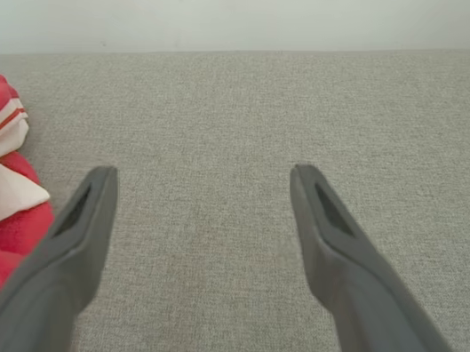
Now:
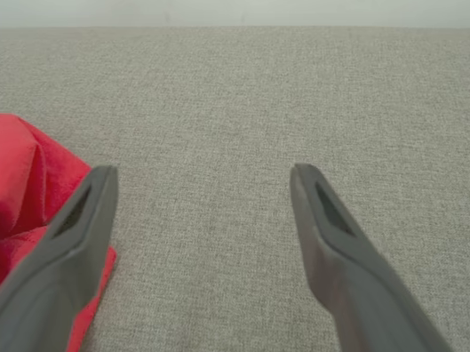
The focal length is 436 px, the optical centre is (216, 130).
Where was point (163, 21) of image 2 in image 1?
[98, 46]
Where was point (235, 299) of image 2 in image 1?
[144, 308]
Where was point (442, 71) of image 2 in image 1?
[343, 91]
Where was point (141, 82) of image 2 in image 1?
[68, 108]
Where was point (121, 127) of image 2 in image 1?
[45, 153]
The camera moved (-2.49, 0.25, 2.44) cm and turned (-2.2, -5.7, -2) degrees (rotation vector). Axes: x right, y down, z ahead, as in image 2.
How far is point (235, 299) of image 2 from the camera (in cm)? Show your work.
Match in image 1: (144, 308)
Lens distortion: small
With the camera's turn undone = (144, 308) rotated by (2.2, 5.7, 2) degrees = (183, 285)
Parallax in x = 183 - 235 = -52 px
Pixels from centre = 183 - 216 = -33 px
Depth = (focal length · move right - pixels from centre · move ahead) / parallax = (436 · (-2.49) - (-33) · 2.44) / (-52) = (-1085.64 - (-80.52)) / (-52) = -1005.12 / (-52) = 19.3 cm
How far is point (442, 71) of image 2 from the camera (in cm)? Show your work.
Match in image 1: (343, 91)
Lens distortion: small
With the camera's turn undone = (343, 91) rotated by (2.2, 5.7, 2) degrees = (394, 78)
Parallax in x = 394 - 442 = -48 px
Pixels from centre = 394 - 216 = 178 px
Depth = (focal length · move right - pixels from centre · move ahead) / parallax = (436 · (-2.49) - 178 · 2.44) / (-48) = (-1085.64 - 434.32) / (-48) = -1519.96 / (-48) = 31.7 cm
